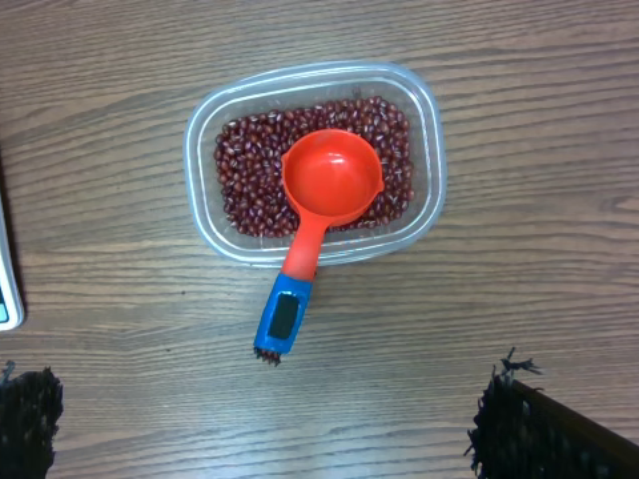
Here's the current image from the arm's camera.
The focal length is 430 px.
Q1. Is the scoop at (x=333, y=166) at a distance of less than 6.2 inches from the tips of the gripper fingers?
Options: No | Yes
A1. No

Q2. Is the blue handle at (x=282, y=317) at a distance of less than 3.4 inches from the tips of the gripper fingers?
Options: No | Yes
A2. No

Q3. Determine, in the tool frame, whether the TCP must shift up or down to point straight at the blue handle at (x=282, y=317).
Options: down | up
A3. down

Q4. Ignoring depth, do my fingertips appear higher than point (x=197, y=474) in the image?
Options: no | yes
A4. yes

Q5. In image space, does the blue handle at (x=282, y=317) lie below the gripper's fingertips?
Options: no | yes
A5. no

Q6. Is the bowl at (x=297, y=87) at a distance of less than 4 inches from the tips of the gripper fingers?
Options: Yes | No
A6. No

